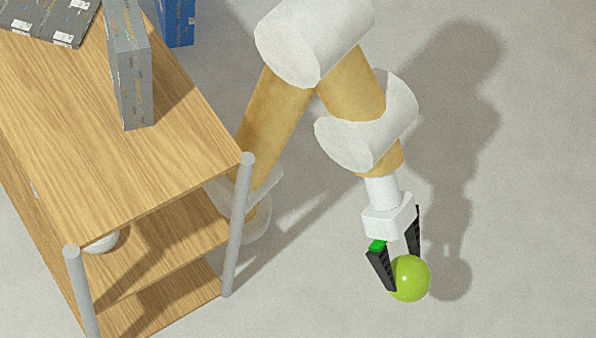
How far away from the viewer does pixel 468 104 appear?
1752 mm

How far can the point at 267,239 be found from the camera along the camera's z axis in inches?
60.95

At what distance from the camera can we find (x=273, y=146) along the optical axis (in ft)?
4.041

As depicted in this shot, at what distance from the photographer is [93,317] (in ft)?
3.819

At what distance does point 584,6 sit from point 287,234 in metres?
0.909

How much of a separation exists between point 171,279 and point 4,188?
35.6 cm

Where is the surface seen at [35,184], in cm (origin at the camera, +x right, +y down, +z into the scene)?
(-32.0, 2.0, 100.3)

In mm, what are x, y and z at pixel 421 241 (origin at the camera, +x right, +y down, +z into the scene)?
(231, 135, 1588)

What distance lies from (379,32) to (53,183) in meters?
0.989

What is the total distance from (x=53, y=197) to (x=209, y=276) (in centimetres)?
53.1

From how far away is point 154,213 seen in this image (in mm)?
1268

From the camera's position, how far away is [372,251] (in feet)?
3.978

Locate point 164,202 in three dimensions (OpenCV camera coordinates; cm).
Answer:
(-16.3, 4.1, 101.5)

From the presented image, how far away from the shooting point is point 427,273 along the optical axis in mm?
1270

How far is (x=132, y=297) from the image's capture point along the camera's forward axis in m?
1.449

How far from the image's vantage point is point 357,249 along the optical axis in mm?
1563

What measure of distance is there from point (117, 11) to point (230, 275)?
22.97 inches
